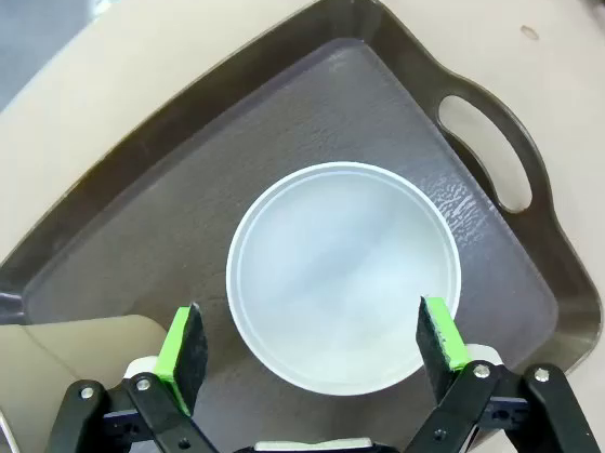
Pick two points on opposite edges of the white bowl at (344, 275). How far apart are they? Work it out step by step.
Physical span ~ 11.4 cm
Edge pixels: (276, 374), (406, 179)
Apparent span = sqrt((406 - 276)**2 + (374 - 179)**2) = 234 px
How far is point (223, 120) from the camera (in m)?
0.255
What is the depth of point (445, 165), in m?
0.242
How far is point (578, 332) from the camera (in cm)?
21.0
